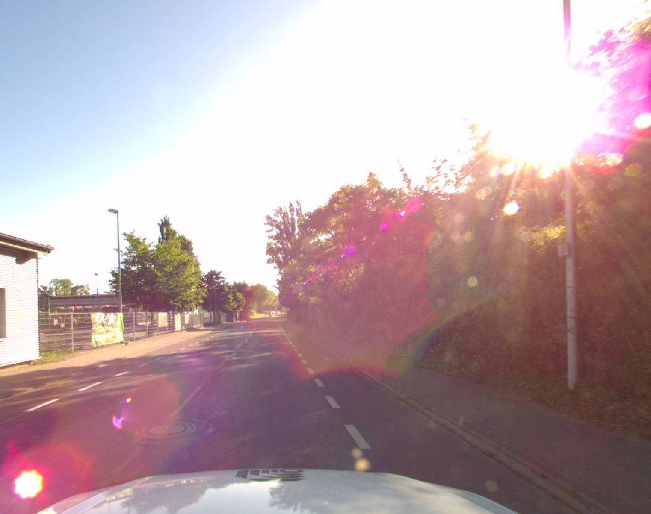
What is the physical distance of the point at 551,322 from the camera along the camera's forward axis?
6962mm

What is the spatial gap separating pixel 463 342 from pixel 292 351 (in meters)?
7.07

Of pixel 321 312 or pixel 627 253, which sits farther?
pixel 321 312

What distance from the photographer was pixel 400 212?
16.9 m

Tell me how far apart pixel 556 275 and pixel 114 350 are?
16169 mm

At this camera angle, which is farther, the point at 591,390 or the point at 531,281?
the point at 531,281

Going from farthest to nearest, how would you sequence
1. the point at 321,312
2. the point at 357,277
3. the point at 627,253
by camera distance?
the point at 321,312, the point at 357,277, the point at 627,253

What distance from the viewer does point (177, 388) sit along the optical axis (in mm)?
7683

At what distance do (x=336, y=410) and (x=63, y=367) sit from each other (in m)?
9.61

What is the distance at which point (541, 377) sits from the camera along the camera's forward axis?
23.8ft

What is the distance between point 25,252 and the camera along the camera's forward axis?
11.7m

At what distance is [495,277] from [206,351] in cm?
1093

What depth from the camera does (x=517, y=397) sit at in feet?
22.8

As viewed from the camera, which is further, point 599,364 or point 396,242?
point 396,242

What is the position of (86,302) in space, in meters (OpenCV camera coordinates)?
(-40.96, 7.37, 65.24)

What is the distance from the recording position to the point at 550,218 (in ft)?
25.7

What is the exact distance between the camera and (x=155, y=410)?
5825 mm

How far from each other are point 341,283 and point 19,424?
63.0 ft

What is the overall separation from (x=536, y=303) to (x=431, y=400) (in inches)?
90.4

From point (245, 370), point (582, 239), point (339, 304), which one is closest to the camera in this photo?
point (582, 239)

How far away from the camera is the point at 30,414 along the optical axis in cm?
560

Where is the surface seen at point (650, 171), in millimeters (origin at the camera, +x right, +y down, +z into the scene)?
(3345, -832, 5081)

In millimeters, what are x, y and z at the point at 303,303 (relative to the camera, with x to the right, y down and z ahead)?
(-3138, 5939, 52664)
